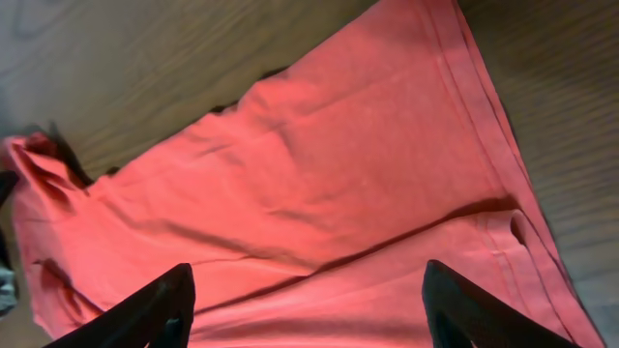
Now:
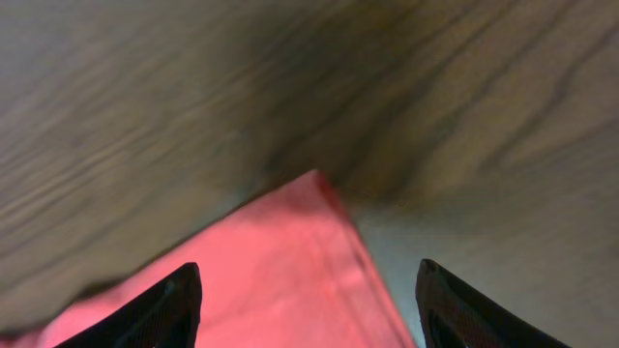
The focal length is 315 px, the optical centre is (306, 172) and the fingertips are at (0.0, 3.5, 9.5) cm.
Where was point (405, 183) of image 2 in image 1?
out of view
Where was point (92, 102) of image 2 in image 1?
out of view
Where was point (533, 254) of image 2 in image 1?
out of view
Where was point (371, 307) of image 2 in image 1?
[468, 75]
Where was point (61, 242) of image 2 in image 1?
[247, 46]
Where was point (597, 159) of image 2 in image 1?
out of view
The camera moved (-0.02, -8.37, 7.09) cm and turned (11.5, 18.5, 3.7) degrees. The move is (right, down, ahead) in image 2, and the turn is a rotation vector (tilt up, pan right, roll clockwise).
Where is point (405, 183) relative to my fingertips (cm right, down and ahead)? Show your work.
In image 1: out of view, so can't triangulate
Depth ~ 13.9 cm
Right of the camera = (x - centre x) * depth / focal length = (405 - 306) * 13.9 / 315 = 4.4 cm
Down from the camera = (y - centre y) * depth / focal length = (183 - 172) * 13.9 / 315 = 0.5 cm
Offset = (right, down, depth) - fingertips = (4.4, 0.5, 13.9) - (0.0, 3.5, 9.5) = (4.4, -3.0, 4.4) cm
Between the fingers? no
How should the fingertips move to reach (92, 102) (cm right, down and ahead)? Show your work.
In image 1: out of view, so can't triangulate
Depth ~ 16.2 cm
Right of the camera ~ -11.2 cm
Down from the camera ~ -3.6 cm
Offset = (right, down, depth) - fingertips = (-11.2, -3.6, 16.2) - (0.0, 3.5, 9.5) = (-11.2, -7.1, 6.7) cm
Between the fingers? no
